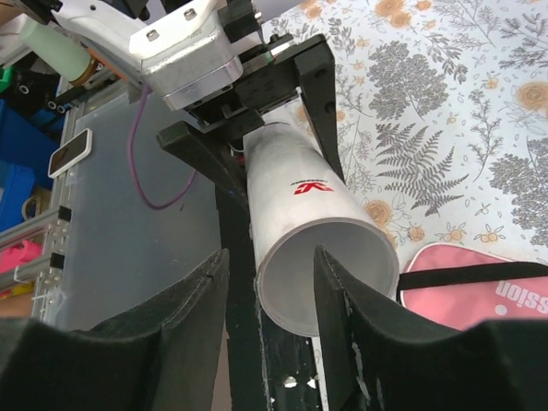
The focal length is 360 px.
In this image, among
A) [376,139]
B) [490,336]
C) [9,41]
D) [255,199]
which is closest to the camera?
[490,336]

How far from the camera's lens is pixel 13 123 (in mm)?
2039

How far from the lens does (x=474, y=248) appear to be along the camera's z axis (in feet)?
1.321

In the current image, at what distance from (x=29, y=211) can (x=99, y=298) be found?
1.330 meters

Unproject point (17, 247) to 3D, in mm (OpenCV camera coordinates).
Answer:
(-590, 97, 825)

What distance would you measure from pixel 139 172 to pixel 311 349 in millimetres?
488

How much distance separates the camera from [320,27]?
647mm

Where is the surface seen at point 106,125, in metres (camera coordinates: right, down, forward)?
(-0.396, -0.189, 0.854)

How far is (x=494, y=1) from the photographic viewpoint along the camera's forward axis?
50.9cm

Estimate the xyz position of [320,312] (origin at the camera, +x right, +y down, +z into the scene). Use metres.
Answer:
(0.016, 0.037, 0.125)

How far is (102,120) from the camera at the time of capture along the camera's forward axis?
0.870 meters

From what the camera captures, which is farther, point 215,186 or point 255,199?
point 215,186

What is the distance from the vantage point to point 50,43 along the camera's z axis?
0.832m

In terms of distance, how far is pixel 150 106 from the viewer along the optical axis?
797 mm

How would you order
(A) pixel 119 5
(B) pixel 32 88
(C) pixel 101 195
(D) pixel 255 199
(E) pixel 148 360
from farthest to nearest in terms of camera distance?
(B) pixel 32 88
(C) pixel 101 195
(A) pixel 119 5
(D) pixel 255 199
(E) pixel 148 360

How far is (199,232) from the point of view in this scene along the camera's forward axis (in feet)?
1.951

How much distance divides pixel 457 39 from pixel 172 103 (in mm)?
498

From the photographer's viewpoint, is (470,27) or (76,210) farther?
(76,210)

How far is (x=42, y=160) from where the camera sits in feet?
6.994

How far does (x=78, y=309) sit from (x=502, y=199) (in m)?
0.701

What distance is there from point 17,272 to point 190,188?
455 mm

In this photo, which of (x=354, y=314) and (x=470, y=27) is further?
(x=470, y=27)

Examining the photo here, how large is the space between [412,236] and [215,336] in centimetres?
37.5
